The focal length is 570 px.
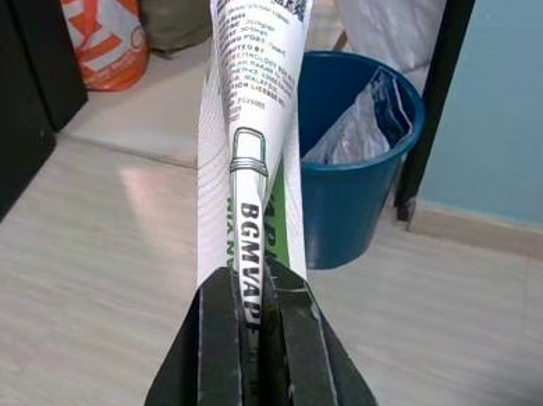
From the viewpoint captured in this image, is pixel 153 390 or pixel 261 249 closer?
pixel 153 390

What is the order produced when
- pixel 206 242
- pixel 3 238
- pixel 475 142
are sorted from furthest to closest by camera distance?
pixel 3 238 → pixel 475 142 → pixel 206 242

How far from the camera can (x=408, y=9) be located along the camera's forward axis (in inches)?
42.53

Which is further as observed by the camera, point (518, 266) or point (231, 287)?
point (518, 266)

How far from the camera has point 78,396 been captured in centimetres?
89.2

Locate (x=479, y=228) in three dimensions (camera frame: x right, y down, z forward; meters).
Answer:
(0.372, 0.048, 1.084)

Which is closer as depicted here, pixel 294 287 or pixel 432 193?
pixel 294 287

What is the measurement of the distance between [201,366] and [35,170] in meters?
1.279

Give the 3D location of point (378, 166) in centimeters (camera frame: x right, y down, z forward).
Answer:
(14.9, -5.2, 84.4)

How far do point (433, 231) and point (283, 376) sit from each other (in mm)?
1084

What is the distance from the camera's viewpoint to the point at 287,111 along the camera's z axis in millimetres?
116

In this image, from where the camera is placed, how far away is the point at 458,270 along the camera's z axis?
106.9cm

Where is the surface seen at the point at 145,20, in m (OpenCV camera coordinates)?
(-0.329, -0.477, 1.485)

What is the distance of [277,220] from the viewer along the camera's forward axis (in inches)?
4.44

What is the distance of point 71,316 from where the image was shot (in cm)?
99.3

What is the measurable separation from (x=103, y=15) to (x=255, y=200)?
4.266 ft

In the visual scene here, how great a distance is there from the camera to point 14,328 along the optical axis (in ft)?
3.195

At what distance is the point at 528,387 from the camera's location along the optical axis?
0.930 metres

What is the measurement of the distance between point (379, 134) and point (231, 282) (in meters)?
0.866

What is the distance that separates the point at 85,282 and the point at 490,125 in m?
0.743

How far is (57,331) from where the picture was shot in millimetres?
972

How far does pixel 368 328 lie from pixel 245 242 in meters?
0.922

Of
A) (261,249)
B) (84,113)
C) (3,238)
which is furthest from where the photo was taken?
(84,113)
